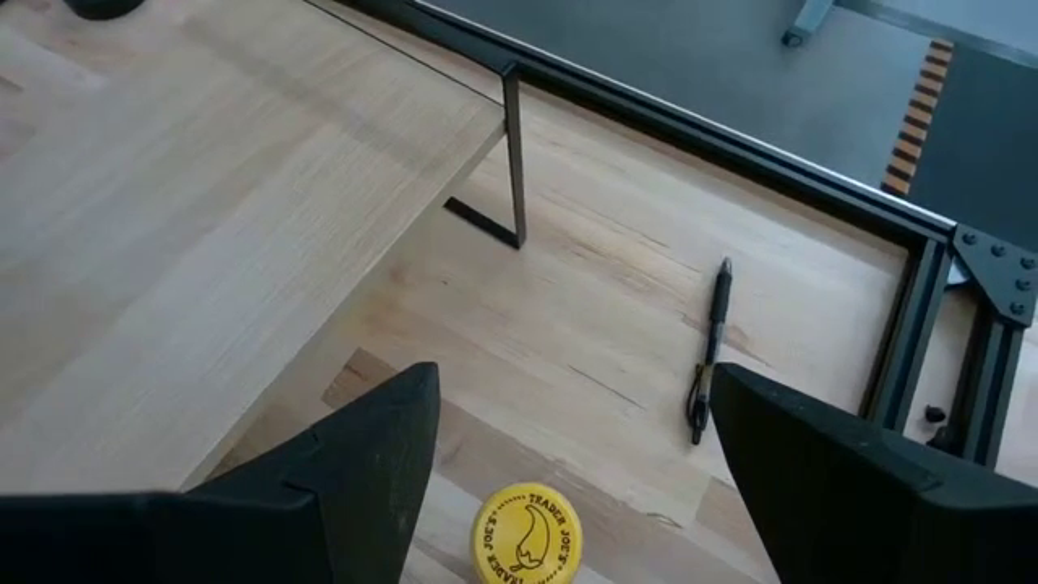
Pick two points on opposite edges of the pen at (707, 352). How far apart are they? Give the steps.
Physical size ≈ 13.8 cm
Endpoints: (692, 441), (724, 259)
Apparent size = sqrt((724 - 692)^2 + (441 - 259)^2) = 185 px
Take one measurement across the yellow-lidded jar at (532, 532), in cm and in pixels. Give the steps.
Physical size ≈ 4.8 cm
Endpoints: (472, 532), (581, 532)
Apparent size = 581 - 472 = 109 px
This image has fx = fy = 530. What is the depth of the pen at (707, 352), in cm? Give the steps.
Depth = focal length * physical size / apparent size = 530 * 13.8 / 185 = 39.5 cm
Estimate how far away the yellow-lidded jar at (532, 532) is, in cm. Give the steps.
Depth = focal length * physical size / apparent size = 530 * 4.8 / 109 = 23.3 cm
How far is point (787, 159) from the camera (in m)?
0.421
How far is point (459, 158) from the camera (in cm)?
26.1
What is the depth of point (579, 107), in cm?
45.9
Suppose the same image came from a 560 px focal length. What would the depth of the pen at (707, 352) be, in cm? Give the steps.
Depth = focal length * physical size / apparent size = 560 * 13.8 / 185 = 41.8 cm
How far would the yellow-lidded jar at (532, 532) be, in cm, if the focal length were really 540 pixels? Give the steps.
Depth = focal length * physical size / apparent size = 540 * 4.8 / 109 = 23.8 cm
